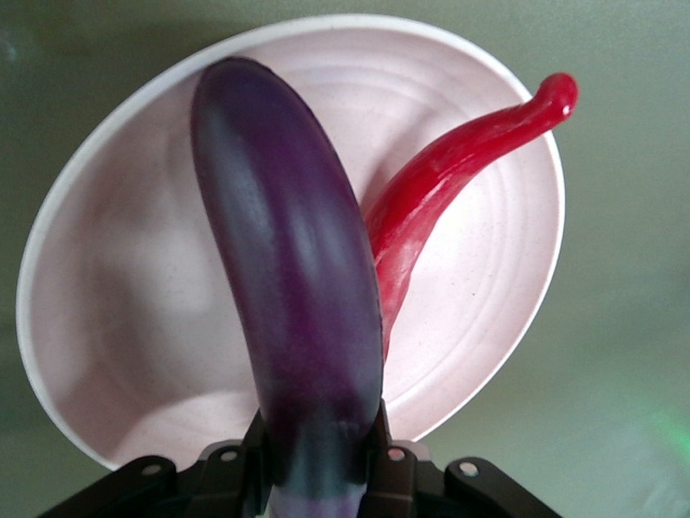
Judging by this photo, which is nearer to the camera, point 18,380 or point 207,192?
point 207,192

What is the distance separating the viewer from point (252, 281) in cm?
9.9

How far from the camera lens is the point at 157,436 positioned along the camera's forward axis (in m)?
0.160

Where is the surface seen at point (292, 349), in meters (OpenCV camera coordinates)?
(-0.014, 0.021, 0.103)

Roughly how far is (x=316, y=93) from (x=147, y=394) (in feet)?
0.406

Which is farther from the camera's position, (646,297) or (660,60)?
(646,297)

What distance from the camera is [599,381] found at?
13.15 inches

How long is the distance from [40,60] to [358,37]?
84 millimetres

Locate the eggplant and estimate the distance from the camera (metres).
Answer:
(291, 271), 0.096 metres

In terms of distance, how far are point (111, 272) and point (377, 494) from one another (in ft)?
0.335

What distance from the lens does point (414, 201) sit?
14.5 centimetres

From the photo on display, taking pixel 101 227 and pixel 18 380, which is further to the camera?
pixel 18 380

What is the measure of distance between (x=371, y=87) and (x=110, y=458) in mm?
156

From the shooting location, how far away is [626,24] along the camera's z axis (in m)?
0.171

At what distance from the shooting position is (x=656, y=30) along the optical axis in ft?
0.587

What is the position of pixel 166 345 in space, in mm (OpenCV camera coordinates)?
(-66, 30, 152)

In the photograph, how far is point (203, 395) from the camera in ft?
0.551

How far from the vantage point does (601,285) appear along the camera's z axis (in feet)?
0.866
